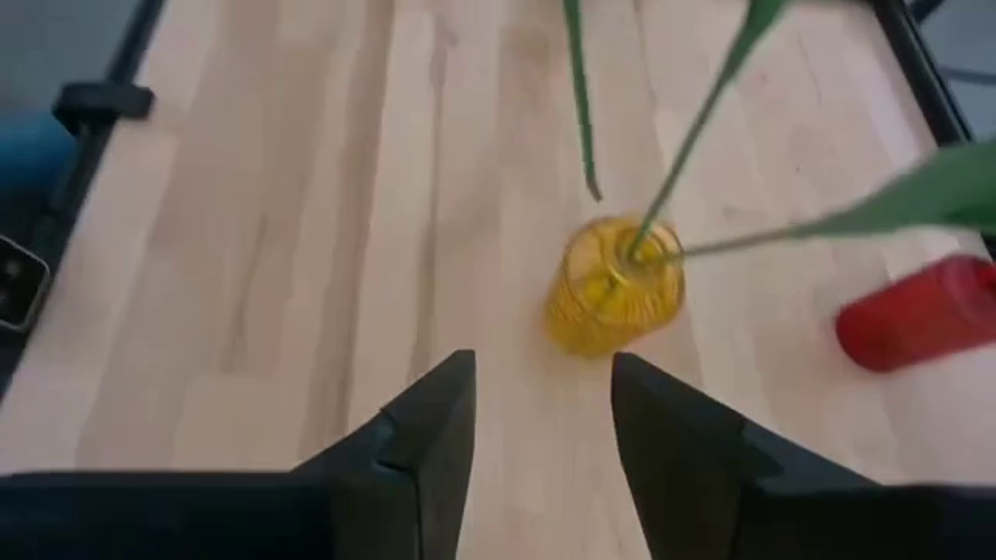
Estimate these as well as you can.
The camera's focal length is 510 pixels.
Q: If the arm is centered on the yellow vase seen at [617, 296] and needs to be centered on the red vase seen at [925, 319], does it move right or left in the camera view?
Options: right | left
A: right
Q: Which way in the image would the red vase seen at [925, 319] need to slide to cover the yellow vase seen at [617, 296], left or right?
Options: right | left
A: left
